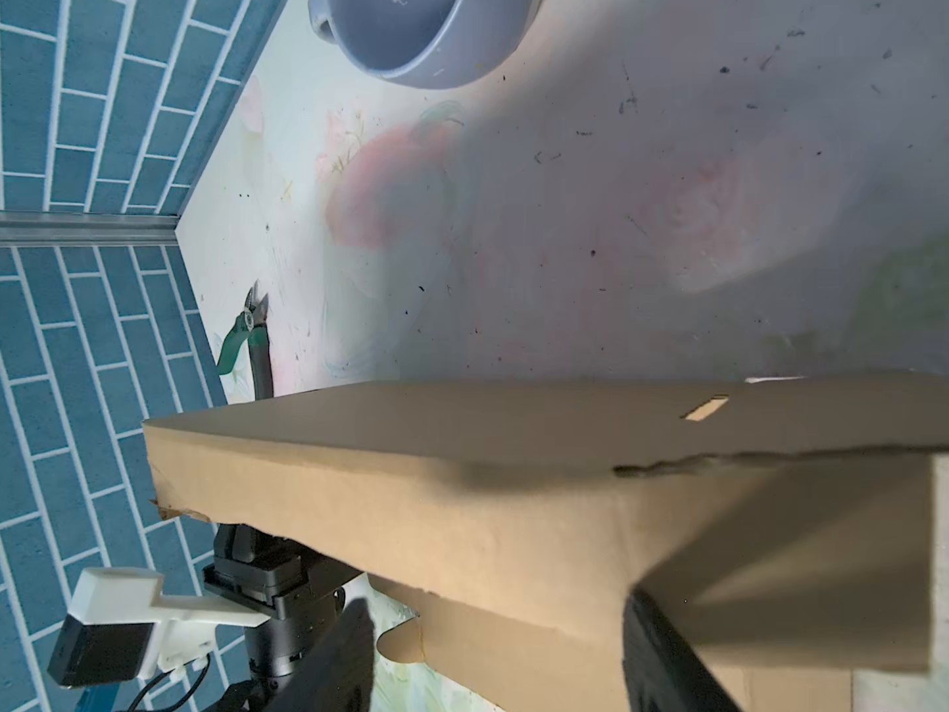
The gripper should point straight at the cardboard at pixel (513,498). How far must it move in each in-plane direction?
Right: 0.5 cm, up: 1.6 cm.

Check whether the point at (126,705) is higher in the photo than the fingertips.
No.

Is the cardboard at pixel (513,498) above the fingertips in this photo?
Yes.

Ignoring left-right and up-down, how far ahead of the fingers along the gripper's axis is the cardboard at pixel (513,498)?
1.5 cm.

